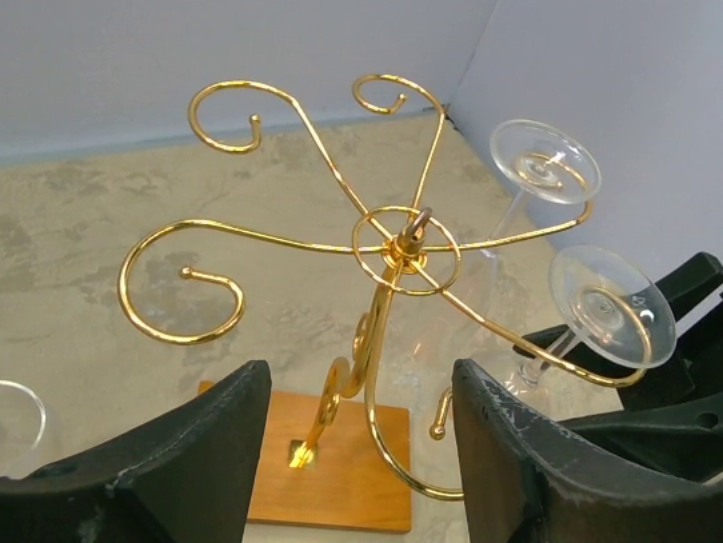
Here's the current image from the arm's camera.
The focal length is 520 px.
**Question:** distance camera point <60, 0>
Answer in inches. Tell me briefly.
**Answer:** About 21.5 in.

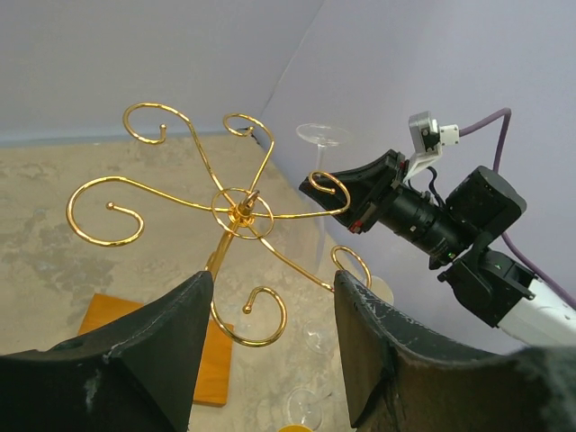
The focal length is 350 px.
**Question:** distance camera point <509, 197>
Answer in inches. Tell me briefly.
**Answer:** About 14.3 in.

